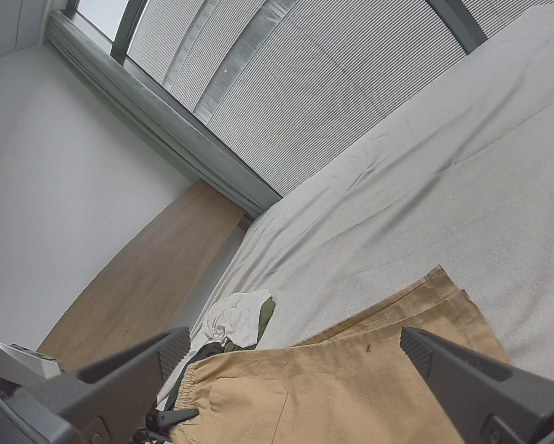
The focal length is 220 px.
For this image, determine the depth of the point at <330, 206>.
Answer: Estimated at 65.2 cm.
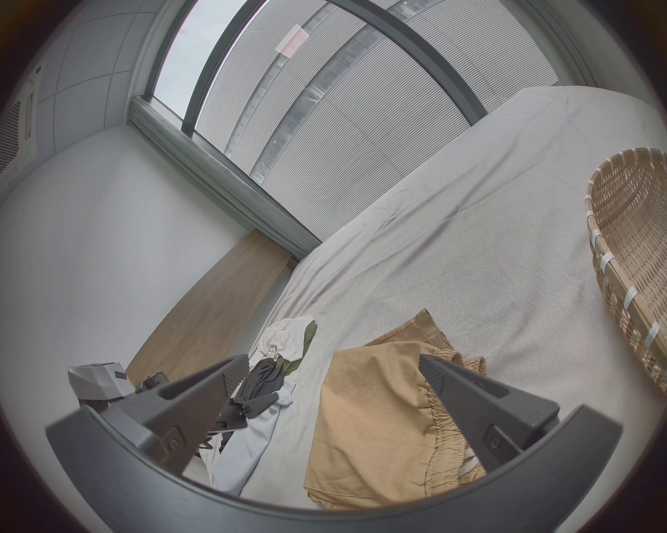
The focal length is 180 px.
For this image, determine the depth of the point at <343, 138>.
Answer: Estimated at 97.5 cm.
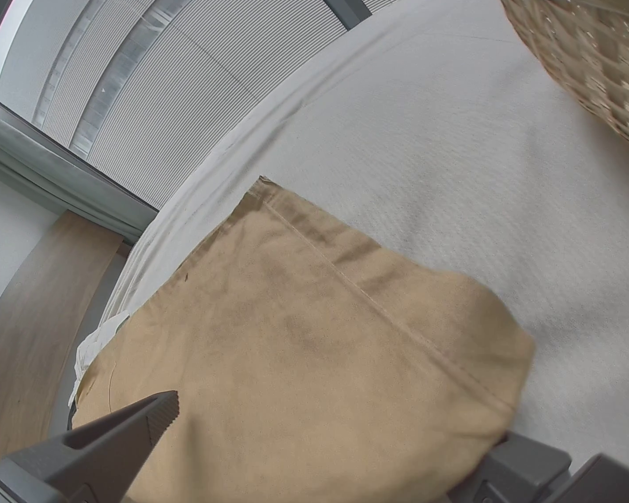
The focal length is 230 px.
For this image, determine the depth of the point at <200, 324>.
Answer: Estimated at 14.0 cm.
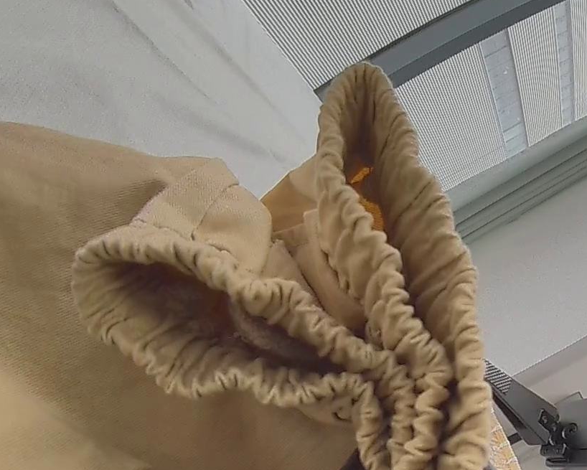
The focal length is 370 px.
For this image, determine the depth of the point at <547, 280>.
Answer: Estimated at 155.7 cm.
